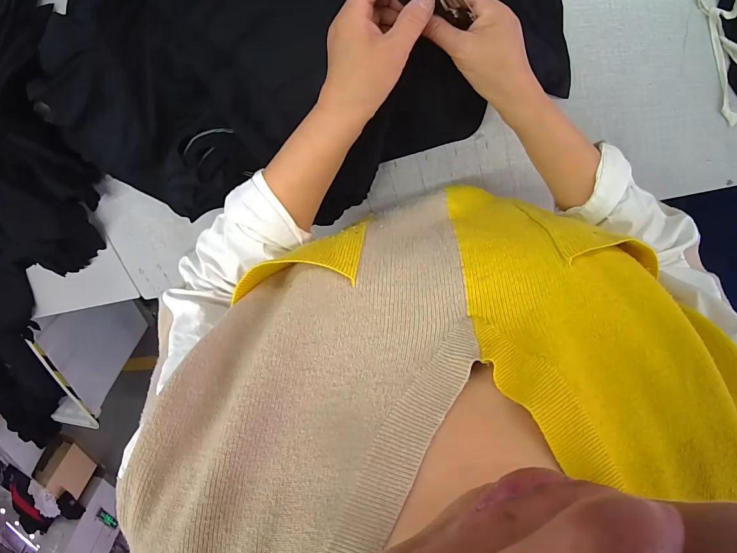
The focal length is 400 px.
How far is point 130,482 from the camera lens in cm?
16.4

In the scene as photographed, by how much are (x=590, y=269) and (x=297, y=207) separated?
0.716 ft

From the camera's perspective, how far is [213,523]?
153mm

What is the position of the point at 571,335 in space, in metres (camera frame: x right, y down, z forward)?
(0.114, 0.034, 0.201)

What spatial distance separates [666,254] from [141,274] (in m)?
0.772

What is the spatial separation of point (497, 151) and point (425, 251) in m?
0.266

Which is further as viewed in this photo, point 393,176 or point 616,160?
point 393,176

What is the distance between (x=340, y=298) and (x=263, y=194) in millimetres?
119

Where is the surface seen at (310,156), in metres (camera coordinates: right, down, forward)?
(-0.042, -0.088, 0.279)

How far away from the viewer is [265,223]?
0.295 metres

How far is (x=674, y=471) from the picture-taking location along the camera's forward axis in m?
0.139

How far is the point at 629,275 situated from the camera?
8.33 inches

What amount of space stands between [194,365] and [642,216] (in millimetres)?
353

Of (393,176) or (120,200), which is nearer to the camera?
(393,176)

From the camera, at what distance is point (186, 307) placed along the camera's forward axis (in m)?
0.285

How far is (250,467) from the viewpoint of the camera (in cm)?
17.5

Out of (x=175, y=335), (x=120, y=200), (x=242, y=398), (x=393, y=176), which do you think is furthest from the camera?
(x=120, y=200)

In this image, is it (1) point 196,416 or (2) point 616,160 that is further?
(2) point 616,160

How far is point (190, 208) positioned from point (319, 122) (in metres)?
0.248

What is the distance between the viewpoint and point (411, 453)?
174 millimetres

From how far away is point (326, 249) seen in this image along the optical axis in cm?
26.7

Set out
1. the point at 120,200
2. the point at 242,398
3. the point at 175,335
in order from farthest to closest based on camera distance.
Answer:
the point at 120,200 > the point at 175,335 > the point at 242,398

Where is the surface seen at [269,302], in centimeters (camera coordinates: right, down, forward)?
(-6.8, 1.8, 26.8)
